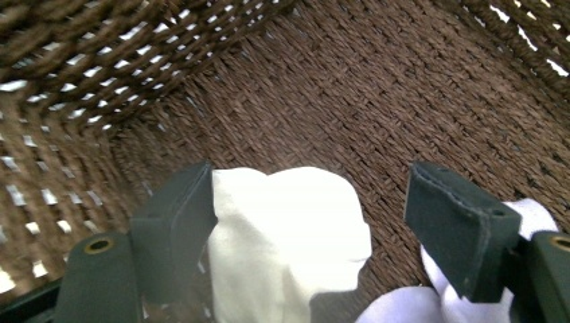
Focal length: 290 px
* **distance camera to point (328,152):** 7.2 inches.
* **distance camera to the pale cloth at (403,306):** 6.2 inches.
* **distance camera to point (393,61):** 7.6 inches.
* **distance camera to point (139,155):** 7.3 inches.
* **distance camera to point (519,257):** 2.4 inches.
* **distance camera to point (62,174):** 4.8 inches.
